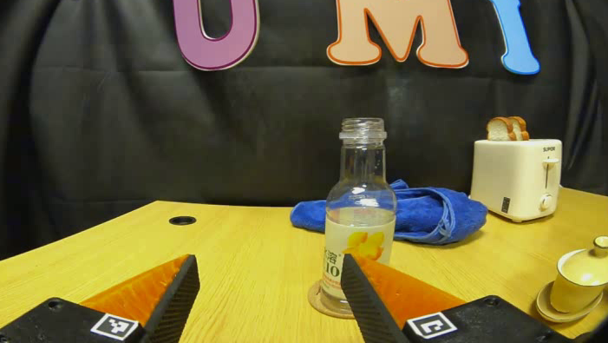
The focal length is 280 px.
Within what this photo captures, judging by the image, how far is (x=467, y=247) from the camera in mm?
332

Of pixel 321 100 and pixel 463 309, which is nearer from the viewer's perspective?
pixel 463 309

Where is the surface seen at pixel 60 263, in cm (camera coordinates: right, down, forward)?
(-30.4, 15.1, 23.6)

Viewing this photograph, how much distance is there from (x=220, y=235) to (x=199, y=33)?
0.469m

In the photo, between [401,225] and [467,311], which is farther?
[401,225]

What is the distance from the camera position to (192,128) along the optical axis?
0.557m

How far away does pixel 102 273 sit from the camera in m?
0.248

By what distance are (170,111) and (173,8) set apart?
286 millimetres

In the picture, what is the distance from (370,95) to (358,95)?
1.04 inches

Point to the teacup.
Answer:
(582, 278)

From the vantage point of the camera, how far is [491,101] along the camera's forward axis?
532mm

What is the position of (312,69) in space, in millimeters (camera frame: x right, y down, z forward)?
(21, -232, 528)

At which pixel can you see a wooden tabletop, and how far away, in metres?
[236,239], 0.411 metres

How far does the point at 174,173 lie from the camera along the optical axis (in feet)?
1.906

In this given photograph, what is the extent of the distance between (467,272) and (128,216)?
1.895 ft

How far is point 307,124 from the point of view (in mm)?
558

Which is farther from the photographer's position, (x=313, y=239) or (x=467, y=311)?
(x=313, y=239)

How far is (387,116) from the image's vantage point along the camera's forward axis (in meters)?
0.558

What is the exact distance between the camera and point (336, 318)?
215 millimetres

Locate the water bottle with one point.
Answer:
[358, 216]
